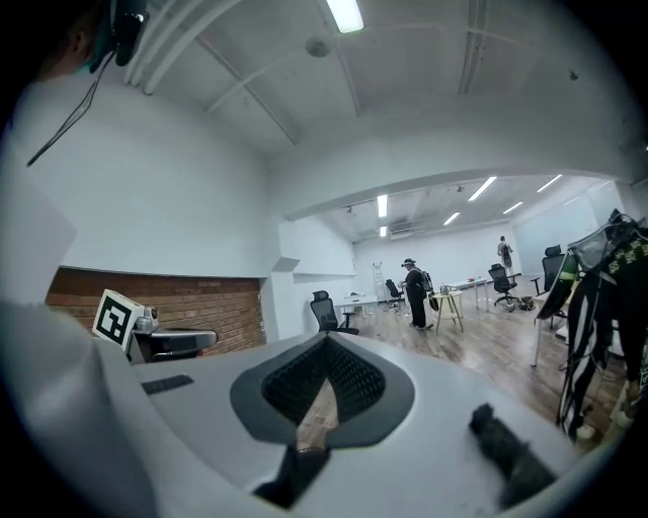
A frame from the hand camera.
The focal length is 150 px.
Depth estimate for the surface at column 458, row 299, please. Tell me briefly. -> Close to 330 centimetres.
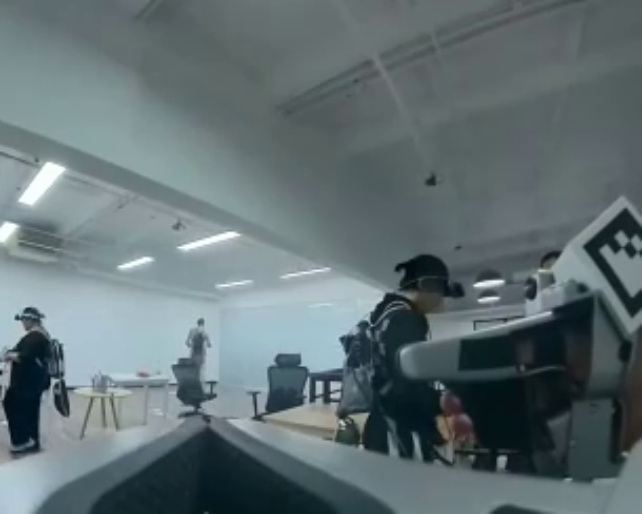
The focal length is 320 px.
Depth estimate for the surface at column 474, row 127, please. Tell me briefly. -> Close to 357 centimetres.
